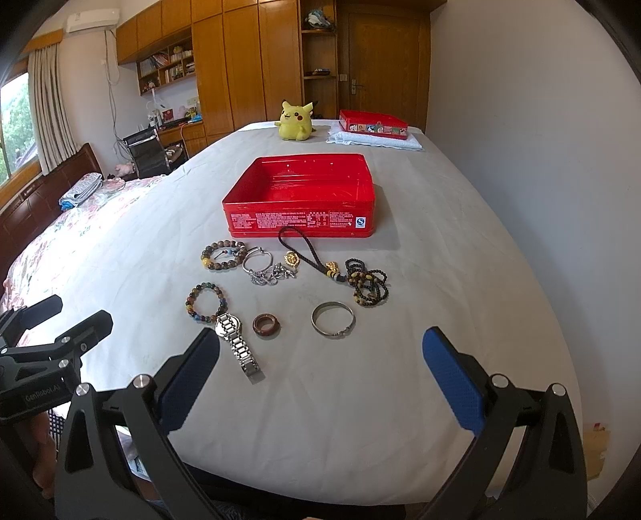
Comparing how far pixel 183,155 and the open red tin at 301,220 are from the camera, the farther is pixel 183,155.
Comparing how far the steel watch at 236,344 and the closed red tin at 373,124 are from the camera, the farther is the closed red tin.
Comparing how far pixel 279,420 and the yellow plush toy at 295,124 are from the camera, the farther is the yellow plush toy at 295,124.
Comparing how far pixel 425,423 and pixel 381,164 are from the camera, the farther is pixel 381,164.
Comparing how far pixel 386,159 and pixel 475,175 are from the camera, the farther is pixel 475,175.
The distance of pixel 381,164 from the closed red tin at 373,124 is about 279 millimetres.
